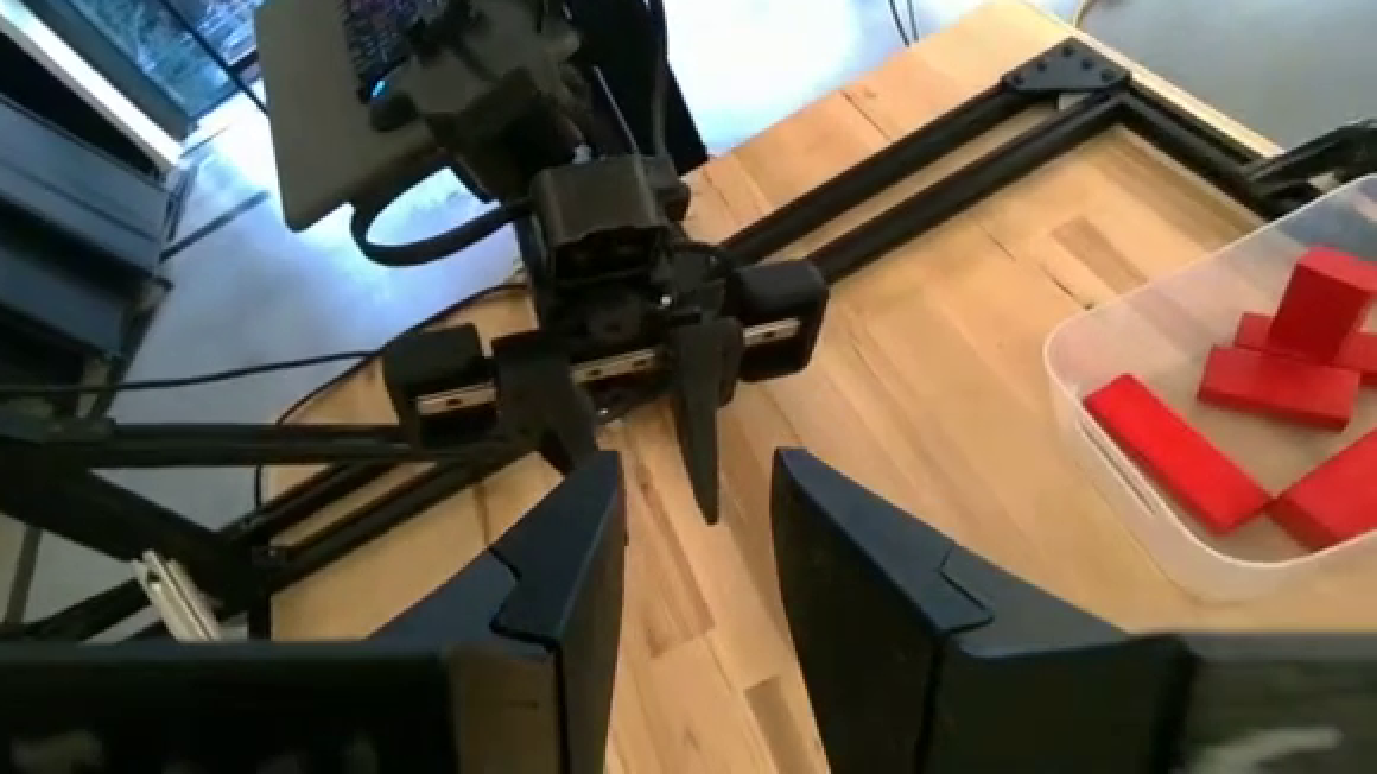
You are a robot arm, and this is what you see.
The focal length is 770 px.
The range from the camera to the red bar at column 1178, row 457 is 39 centimetres.
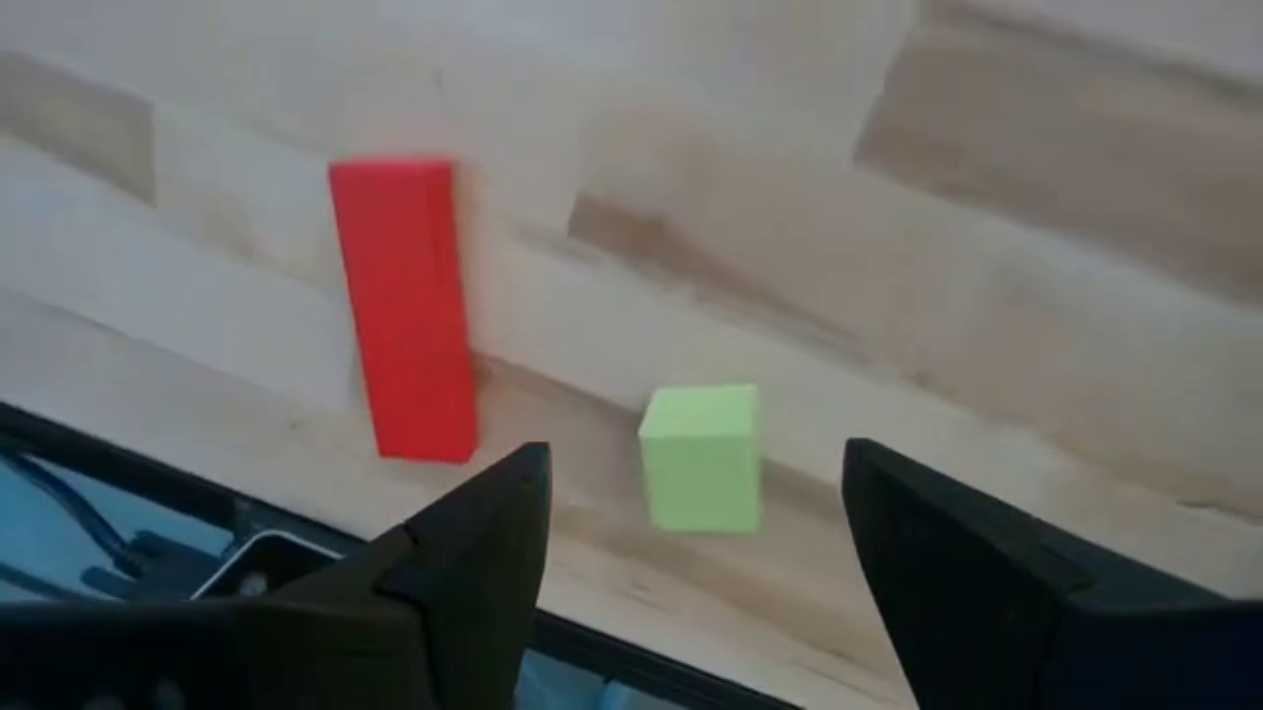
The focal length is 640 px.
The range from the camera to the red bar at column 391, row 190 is 17 centimetres.
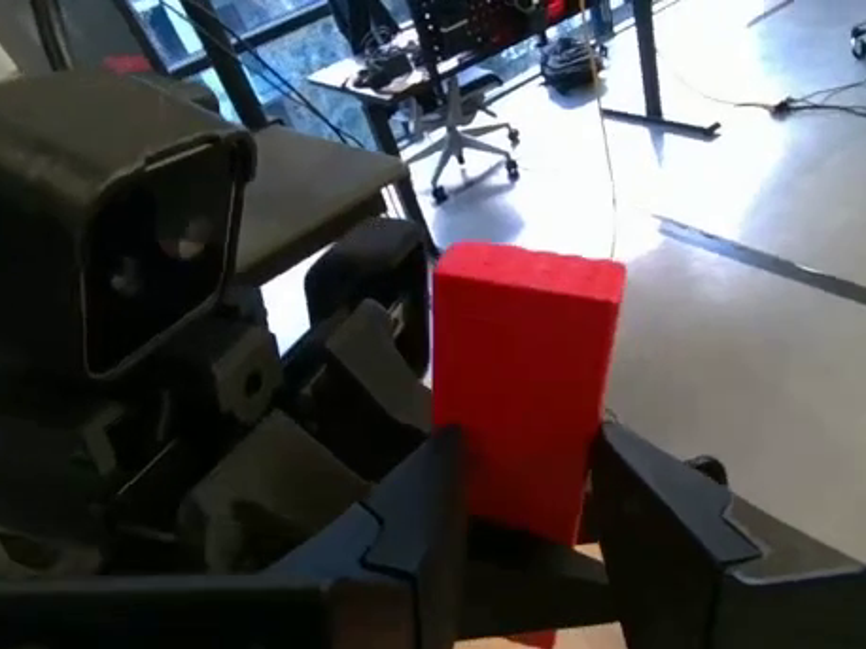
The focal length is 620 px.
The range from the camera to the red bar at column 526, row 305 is 9 centimetres.
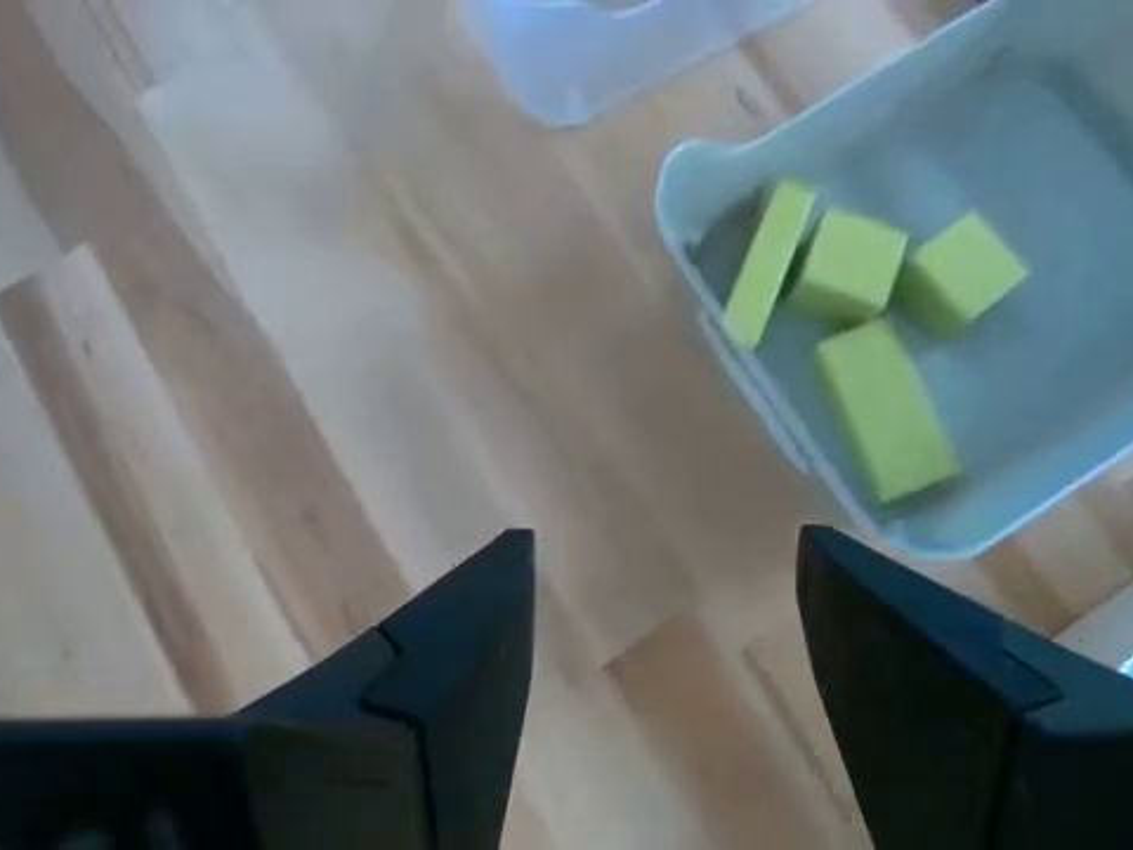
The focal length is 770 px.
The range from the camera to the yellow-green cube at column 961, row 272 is 26 centimetres.
